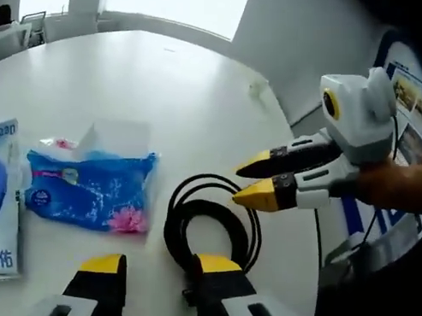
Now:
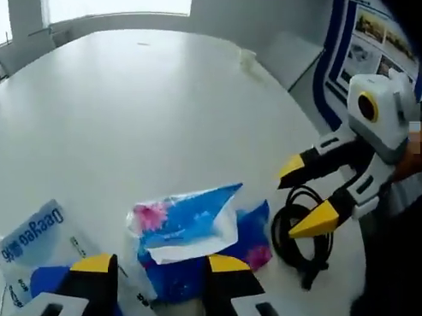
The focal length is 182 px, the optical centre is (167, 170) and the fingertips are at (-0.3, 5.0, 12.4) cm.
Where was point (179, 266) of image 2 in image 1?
[54, 182]
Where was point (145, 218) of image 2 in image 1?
[58, 146]
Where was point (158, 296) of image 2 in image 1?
[26, 196]
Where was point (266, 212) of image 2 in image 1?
[148, 169]
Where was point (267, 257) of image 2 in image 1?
[134, 225]
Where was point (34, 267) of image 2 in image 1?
out of view
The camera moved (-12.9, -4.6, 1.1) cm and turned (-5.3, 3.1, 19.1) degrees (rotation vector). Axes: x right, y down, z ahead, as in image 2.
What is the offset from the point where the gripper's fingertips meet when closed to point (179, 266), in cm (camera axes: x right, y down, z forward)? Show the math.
In image 1: (54, 182)
Lens distortion: too large to triangulate
Estimated depth ~ 14.5 cm
Right of the camera ~ 1.0 cm
Down from the camera ~ 8.6 cm
Offset = (right, down, depth) - fingertips = (1.0, 8.6, 14.5) - (-0.3, 5.0, 12.4) = (1.3, 3.6, 2.1) cm
Would closing now pinch that exact spot? no
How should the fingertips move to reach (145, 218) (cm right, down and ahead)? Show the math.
In image 1: (58, 146)
Lens distortion: too large to triangulate
Estimated depth ~ 17.9 cm
Right of the camera ~ -2.3 cm
Down from the camera ~ 4.9 cm
Offset = (right, down, depth) - fingertips = (-2.3, 4.9, 17.9) - (-0.3, 5.0, 12.4) = (-2.0, -0.1, 5.5) cm
Would closing now pinch that exact spot? no
